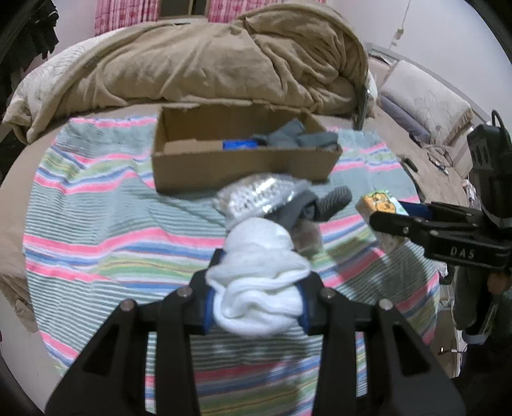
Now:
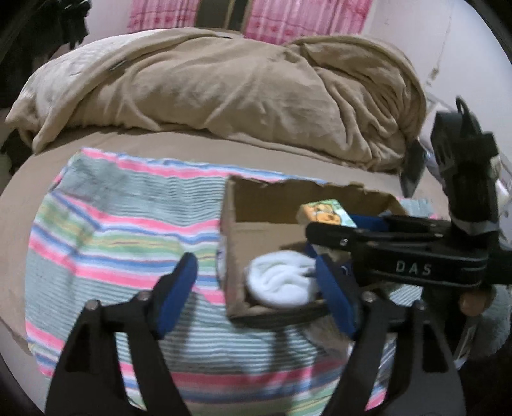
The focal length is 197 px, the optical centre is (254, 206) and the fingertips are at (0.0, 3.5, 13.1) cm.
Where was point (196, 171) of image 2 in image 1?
[150, 119]
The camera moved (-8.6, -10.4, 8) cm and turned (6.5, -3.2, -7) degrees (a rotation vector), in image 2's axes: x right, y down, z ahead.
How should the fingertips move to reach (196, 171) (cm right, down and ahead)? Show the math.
Same point in image 1: (150, 119)
Lens distortion: too large to triangulate
Depth ≈ 26.2 cm
Right of the camera ≈ -8.1 cm
Down from the camera ≈ -4.9 cm
Offset = (right, down, depth) − fingertips = (-8.1, -4.9, 26.2) − (0.0, 3.5, 13.1) = (-8.1, -8.4, 13.1) cm
Would the fingertips close on that exact spot? no
